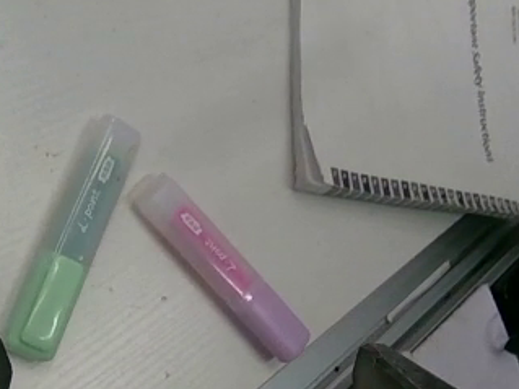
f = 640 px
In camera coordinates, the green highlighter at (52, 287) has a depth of 10.7 inches.
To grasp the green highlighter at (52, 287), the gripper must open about 0.9 inches.
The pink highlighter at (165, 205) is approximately 0.8 inches in width.
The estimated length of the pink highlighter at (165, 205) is 4.7 inches.
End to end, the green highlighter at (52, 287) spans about 4.6 inches.
